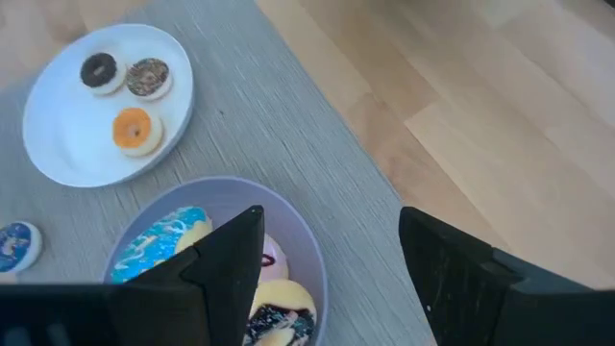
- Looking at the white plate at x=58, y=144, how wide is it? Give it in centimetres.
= 19.7
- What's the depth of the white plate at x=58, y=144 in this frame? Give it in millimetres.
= 347
